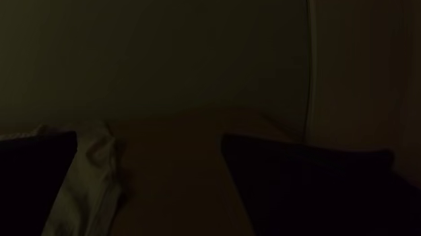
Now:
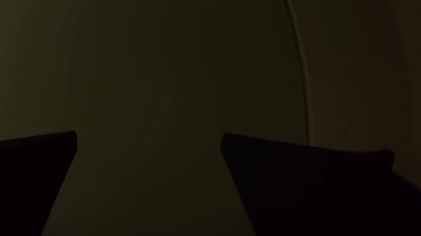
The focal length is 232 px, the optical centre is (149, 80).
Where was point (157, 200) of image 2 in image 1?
[154, 40]
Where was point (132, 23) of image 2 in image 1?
out of view
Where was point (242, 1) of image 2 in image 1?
out of view
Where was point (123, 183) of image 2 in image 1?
[117, 22]
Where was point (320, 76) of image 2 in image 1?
out of view
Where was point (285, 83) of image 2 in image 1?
out of view
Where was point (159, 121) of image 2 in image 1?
out of view
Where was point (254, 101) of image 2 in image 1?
out of view
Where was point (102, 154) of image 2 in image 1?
out of view
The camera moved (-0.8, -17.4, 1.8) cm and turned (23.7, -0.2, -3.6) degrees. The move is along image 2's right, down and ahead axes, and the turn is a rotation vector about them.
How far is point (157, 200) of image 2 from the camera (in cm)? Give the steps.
Match in image 1: (154, 40)
Lens distortion: too large to triangulate
Depth by eye ≈ 53.8 cm
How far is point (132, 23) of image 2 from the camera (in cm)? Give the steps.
Match in image 1: out of view, so can't triangulate
Depth by eye ≈ 63.0 cm
